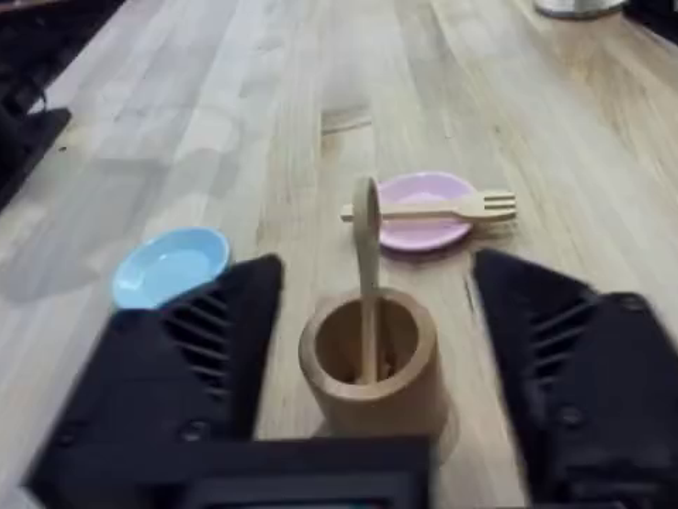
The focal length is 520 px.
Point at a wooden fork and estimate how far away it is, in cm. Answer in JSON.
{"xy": [435, 212], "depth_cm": 32.9}
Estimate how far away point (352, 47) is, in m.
0.596
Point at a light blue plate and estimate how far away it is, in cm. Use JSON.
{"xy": [173, 266], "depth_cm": 35.5}
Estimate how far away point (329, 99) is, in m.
0.508
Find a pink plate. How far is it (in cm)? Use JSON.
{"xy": [417, 235], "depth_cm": 33.0}
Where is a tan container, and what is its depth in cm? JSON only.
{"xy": [375, 412], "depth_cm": 20.0}
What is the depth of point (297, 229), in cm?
36.6
